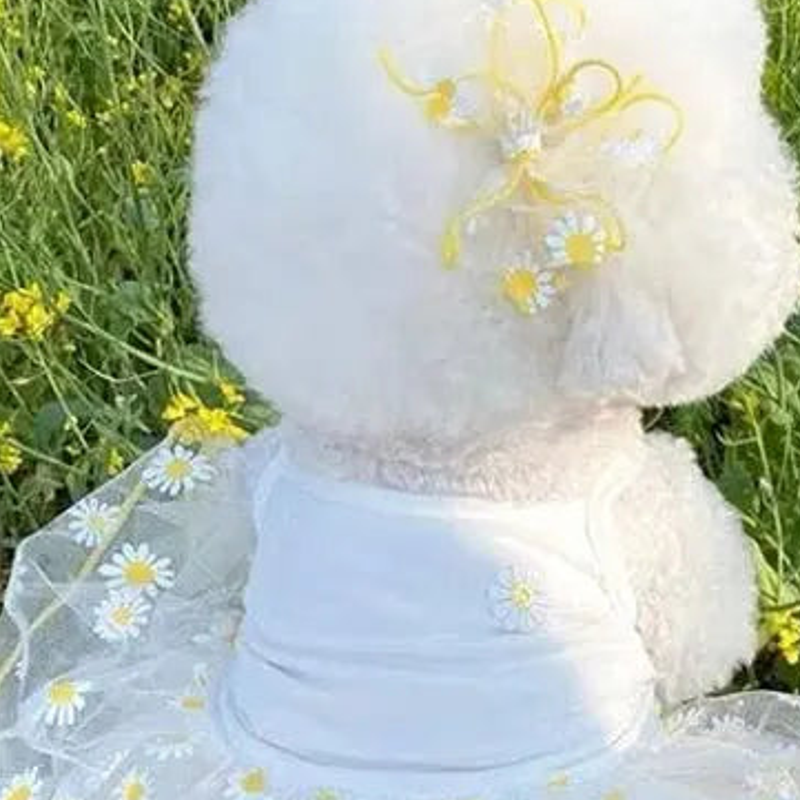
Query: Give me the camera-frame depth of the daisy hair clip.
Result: 72 cm.
